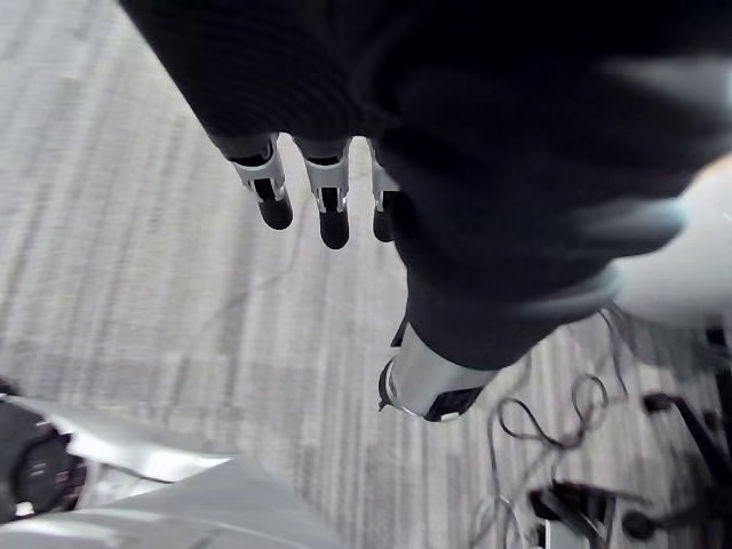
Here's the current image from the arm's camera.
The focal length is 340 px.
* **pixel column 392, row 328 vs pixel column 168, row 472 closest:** Pixel column 168, row 472
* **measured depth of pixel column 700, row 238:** 81.5 centimeters
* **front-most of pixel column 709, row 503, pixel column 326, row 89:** Pixel column 326, row 89
